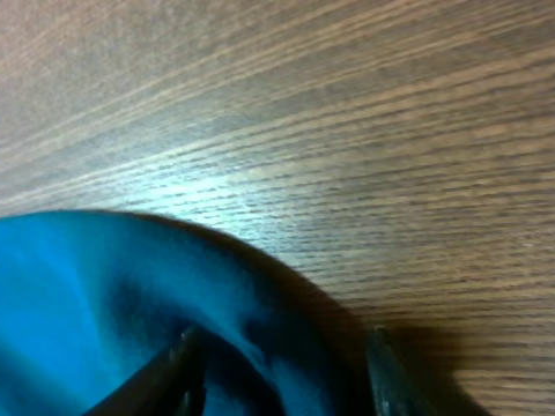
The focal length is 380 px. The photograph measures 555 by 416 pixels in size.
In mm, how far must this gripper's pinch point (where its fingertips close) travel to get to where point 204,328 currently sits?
35

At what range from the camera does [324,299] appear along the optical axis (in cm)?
10.4

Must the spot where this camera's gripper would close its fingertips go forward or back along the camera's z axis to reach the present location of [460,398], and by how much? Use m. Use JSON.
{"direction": "back", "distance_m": 0.035}

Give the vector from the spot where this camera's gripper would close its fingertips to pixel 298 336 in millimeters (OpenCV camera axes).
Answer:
(2, 1, 8)

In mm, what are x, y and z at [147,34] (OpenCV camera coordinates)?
(-46, -62, 136)

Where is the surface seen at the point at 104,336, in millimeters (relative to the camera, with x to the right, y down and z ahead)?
(-61, 46, 135)

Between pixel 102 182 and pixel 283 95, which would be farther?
pixel 102 182

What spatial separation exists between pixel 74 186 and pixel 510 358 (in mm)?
163

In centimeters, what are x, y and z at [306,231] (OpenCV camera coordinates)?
(0.8, 0.7, 10.6)

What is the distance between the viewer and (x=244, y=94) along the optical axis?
4.56 inches

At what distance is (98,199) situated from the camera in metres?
0.15

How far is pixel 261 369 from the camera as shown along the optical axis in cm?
10.7

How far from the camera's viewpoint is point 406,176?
0.303 feet

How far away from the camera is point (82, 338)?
15.0 centimetres

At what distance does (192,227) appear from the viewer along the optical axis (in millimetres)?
127

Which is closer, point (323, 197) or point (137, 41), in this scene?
point (323, 197)

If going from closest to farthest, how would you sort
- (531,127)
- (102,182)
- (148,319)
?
(531,127) < (148,319) < (102,182)

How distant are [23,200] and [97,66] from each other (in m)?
0.07

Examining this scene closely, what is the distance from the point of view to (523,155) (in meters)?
0.08

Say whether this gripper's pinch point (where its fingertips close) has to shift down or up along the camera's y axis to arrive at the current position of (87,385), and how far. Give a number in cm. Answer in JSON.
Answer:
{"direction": "down", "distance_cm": 3.6}

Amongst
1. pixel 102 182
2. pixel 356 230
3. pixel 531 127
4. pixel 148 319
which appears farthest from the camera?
pixel 102 182

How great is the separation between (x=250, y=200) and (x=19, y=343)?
141 millimetres

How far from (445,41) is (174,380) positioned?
0.310 ft

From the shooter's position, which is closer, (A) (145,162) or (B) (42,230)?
(A) (145,162)

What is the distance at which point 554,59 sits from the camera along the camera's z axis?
7.7cm

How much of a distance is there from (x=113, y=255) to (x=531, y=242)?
0.13 meters

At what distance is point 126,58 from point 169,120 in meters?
0.03
